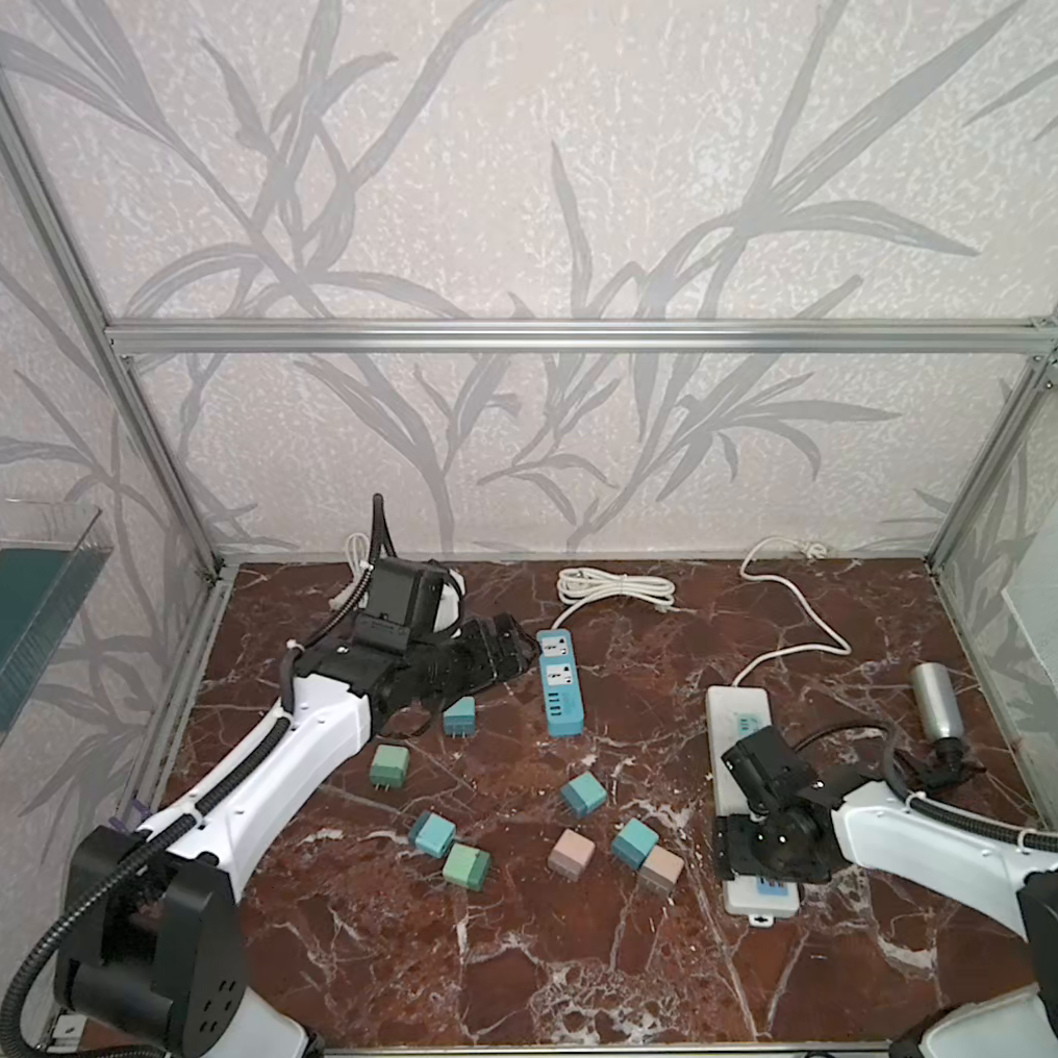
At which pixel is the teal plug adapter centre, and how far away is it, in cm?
(585, 792), 95.9 cm
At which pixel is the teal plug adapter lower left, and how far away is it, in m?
(434, 833), 0.925 m
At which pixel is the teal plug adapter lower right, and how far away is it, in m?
(636, 840), 0.918 m
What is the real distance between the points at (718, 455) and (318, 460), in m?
0.60
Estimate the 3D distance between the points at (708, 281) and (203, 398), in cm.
69.5
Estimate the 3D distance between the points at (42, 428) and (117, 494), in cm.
16.2
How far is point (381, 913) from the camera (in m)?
0.89
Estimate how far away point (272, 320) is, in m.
0.97
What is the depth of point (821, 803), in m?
0.65
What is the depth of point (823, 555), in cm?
127.2
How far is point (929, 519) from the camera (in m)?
1.24
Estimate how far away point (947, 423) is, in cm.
110.6
